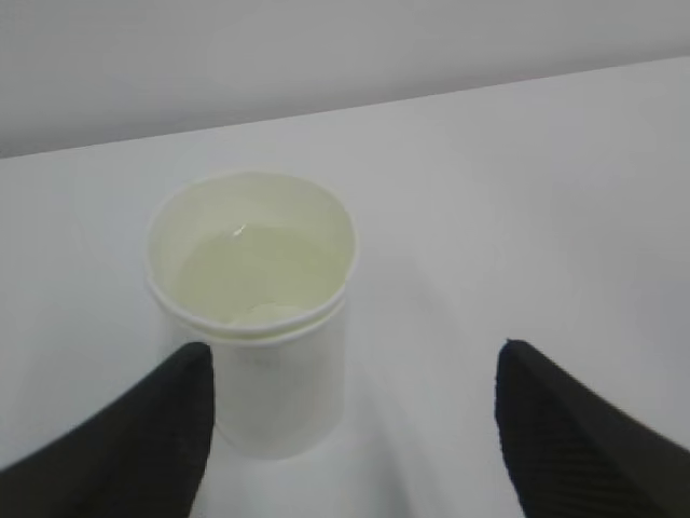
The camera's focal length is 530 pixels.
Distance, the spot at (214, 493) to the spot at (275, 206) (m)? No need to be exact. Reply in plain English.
The distance separating the spot at (214, 493) and the spot at (275, 206) is roughly 0.10 metres.

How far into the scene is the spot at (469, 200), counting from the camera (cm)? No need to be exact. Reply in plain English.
Seen from the camera, the spot at (469, 200) lies at a depth of 32 centimetres.

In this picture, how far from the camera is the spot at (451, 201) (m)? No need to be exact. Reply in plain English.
The distance between the lens and the spot at (451, 201) is 0.32 metres.

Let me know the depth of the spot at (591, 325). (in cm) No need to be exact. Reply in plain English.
The spot at (591, 325) sits 24 centimetres from the camera.

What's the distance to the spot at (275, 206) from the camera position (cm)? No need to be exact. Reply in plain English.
Seen from the camera, the spot at (275, 206) lies at a depth of 19 centimetres.

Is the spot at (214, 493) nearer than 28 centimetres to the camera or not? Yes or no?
yes

